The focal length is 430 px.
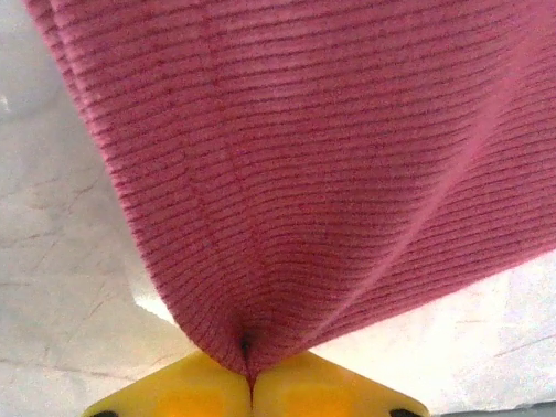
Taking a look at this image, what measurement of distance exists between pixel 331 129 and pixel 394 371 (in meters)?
0.079

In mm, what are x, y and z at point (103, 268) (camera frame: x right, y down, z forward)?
(-31, 11, 75)

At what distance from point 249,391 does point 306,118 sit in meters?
0.045

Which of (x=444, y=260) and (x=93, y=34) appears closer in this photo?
(x=93, y=34)

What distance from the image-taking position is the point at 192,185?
0.062m

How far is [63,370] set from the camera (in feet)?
0.291

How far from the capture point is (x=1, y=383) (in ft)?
0.285

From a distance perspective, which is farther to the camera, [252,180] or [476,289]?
[476,289]

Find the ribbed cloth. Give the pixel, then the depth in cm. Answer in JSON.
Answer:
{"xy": [321, 132], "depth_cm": 6.3}

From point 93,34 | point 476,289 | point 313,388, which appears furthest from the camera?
point 476,289

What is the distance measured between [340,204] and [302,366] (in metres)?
0.030

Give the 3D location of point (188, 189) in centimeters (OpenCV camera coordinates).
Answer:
(-1.3, -0.3, 6.2)

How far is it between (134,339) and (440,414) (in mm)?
101

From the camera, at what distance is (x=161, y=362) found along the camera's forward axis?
9.4 cm

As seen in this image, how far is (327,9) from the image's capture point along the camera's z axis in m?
0.054

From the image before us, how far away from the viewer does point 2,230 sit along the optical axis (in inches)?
2.60

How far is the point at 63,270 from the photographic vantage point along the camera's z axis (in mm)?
73

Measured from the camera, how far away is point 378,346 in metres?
0.108
